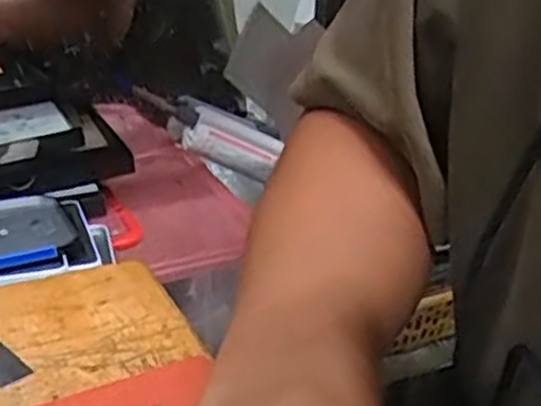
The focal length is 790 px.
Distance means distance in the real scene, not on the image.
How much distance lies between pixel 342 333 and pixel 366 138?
5.58 inches

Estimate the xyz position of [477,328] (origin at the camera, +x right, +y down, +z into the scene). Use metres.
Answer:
(0.088, 0.054, 0.344)

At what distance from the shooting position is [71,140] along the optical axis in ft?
1.880

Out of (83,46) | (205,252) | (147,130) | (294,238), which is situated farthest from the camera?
(147,130)

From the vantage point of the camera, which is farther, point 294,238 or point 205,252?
point 205,252

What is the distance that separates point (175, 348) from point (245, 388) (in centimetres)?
16.2

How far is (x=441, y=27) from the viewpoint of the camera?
324 millimetres

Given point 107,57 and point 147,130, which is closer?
point 107,57

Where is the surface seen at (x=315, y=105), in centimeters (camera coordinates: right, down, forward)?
(2.2, -4.9, 40.5)

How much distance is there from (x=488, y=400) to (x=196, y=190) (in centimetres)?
35.5

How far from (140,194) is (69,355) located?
0.887ft

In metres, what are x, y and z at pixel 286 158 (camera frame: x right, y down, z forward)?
(0.007, -0.022, 0.394)

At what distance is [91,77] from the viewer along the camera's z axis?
2.198 feet

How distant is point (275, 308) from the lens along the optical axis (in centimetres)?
27.8

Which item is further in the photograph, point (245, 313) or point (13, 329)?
point (13, 329)

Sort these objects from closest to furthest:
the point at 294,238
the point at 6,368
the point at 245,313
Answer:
the point at 245,313 → the point at 294,238 → the point at 6,368

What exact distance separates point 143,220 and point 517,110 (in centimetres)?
36.0

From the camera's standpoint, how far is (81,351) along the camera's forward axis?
390mm

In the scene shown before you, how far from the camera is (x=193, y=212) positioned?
61.8 centimetres

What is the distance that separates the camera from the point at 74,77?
0.660 metres

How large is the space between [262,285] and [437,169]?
0.097 m

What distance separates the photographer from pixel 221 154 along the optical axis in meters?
0.707

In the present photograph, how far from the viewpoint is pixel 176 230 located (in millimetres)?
598
